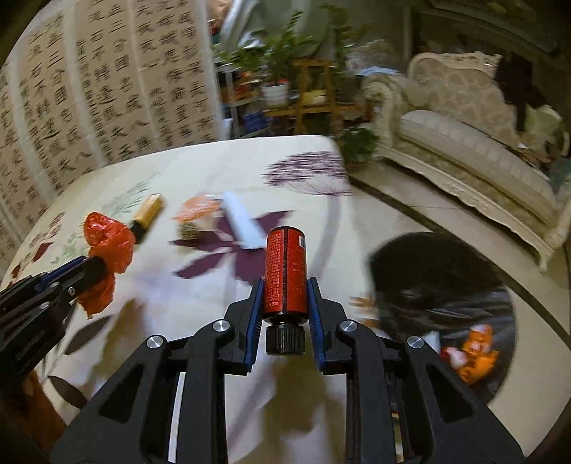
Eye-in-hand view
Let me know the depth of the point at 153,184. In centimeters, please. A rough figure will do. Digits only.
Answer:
32
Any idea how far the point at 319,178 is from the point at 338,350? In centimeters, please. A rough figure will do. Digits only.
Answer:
24
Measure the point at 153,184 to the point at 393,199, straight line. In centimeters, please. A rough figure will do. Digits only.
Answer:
128
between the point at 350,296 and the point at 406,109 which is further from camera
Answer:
point at 406,109
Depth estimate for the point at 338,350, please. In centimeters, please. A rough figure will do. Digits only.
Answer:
7
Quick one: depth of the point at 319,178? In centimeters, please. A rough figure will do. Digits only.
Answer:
28
